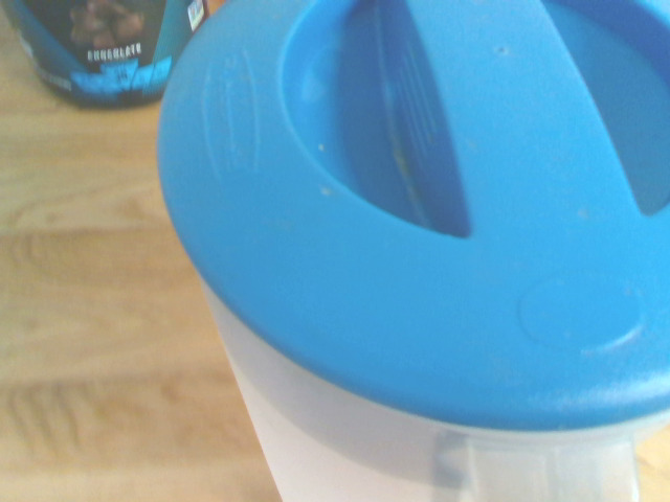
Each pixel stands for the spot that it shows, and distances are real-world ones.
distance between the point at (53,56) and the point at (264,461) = 26.7 cm
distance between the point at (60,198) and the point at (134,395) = 14.0 cm
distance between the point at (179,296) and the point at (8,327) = 9.1 cm
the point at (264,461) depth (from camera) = 31.7 cm
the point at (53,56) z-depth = 38.5 cm
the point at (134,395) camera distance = 33.2 cm
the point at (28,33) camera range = 37.6 cm
